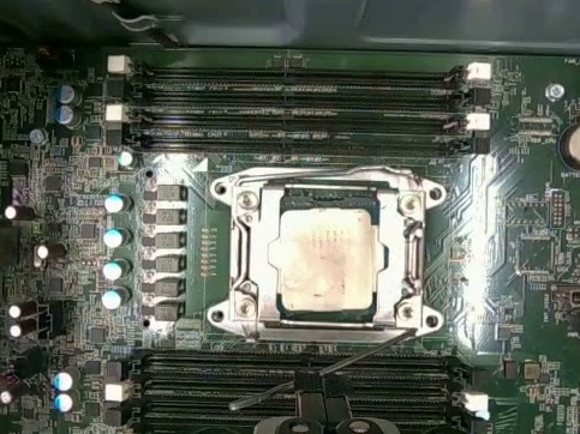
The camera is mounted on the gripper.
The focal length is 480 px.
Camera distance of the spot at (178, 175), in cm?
about 21.2 cm

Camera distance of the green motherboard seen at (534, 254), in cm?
about 21.1 cm

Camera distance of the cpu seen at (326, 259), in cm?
about 20.4 cm

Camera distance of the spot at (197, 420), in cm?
about 21.0 cm

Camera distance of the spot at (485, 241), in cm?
about 21.1 cm

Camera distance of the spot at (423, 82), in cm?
about 20.6 cm

